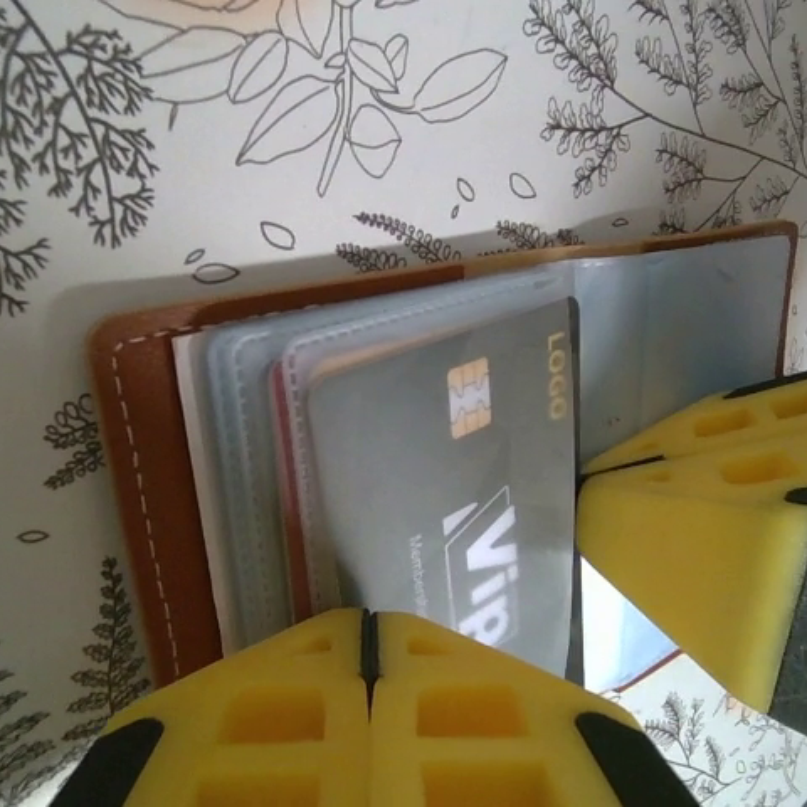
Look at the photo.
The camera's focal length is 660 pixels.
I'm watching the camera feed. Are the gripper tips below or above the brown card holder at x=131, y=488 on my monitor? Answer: below
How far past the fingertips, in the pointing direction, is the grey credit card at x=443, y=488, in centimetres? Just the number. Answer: 1.5
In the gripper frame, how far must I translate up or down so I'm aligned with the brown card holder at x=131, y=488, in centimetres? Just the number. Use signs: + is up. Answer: 2.7
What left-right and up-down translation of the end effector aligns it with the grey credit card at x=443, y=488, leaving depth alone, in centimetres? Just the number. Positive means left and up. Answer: (-1.1, 1.7)
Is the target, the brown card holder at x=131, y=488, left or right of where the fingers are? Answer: left
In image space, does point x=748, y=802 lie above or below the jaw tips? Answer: below
